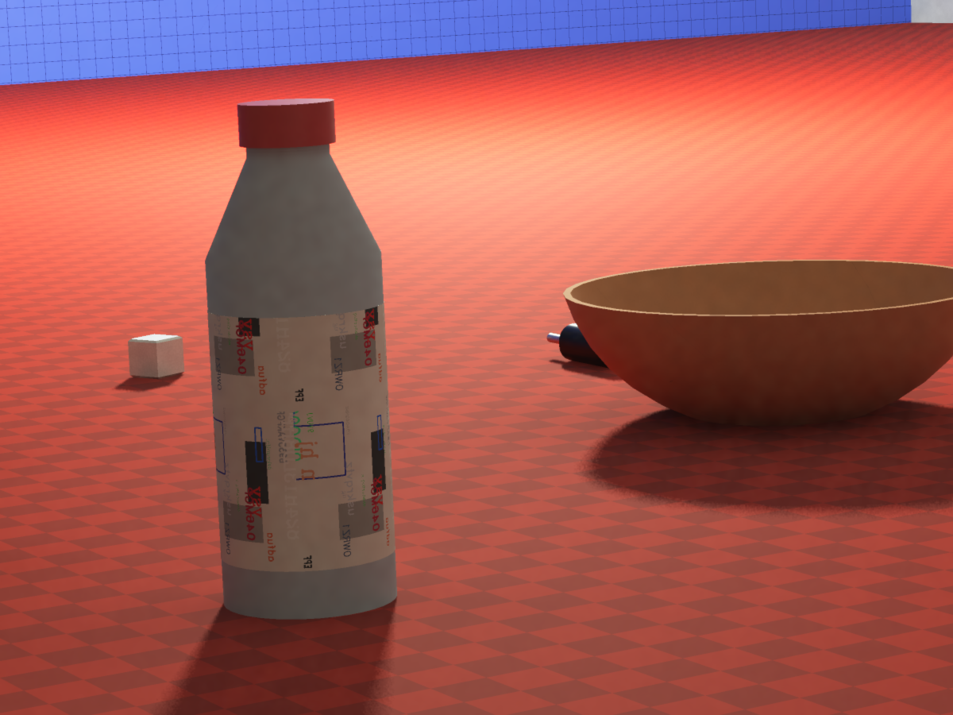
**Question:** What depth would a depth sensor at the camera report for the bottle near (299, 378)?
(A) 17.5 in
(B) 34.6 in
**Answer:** B

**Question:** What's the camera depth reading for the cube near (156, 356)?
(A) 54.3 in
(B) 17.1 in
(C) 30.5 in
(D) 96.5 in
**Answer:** A

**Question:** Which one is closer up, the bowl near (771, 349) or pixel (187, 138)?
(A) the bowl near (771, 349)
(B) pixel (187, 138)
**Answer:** A

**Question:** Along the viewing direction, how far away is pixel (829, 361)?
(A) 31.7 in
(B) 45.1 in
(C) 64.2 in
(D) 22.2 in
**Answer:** B

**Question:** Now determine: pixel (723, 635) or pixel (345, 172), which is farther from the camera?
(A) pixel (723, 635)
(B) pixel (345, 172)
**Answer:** B

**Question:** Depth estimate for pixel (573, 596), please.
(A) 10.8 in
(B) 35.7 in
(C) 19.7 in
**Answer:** B

